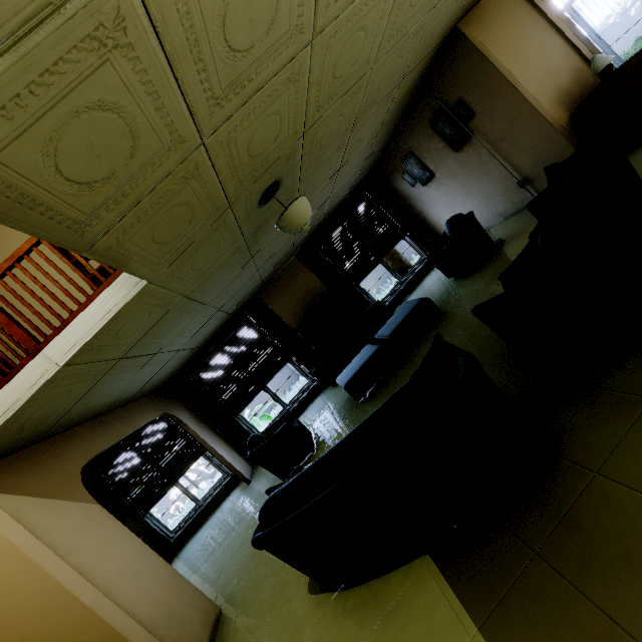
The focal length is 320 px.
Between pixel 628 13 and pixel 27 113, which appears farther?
pixel 628 13

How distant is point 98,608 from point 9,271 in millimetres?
3035

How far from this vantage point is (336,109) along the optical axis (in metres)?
3.28

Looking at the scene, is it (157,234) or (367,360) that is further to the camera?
(367,360)

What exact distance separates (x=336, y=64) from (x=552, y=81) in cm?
378

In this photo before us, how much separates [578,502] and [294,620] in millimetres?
2329

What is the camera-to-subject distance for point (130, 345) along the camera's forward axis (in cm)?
364

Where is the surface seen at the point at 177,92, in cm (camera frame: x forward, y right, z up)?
(157, -70, 111)

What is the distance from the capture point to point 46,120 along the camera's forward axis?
1.20 m

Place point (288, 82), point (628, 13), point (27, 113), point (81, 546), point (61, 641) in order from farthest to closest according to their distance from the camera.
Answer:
point (628, 13) → point (81, 546) → point (61, 641) → point (288, 82) → point (27, 113)

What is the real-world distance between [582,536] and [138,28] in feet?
9.25

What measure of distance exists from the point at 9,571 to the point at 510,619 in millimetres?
3604

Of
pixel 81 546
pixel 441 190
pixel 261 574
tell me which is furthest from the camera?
pixel 441 190

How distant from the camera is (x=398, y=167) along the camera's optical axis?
738cm

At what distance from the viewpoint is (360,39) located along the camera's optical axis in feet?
8.54

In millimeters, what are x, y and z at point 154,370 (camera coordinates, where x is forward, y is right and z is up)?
(5434, -2810, -841)

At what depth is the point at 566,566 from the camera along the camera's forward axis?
4.69ft

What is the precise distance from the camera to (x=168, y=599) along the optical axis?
3.26 m

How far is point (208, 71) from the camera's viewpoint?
5.32 ft

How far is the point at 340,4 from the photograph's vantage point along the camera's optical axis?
2.06 metres

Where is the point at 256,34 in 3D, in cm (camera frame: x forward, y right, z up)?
(169, -34, 151)

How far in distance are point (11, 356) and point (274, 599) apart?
15.0 ft

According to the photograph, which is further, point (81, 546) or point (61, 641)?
point (81, 546)
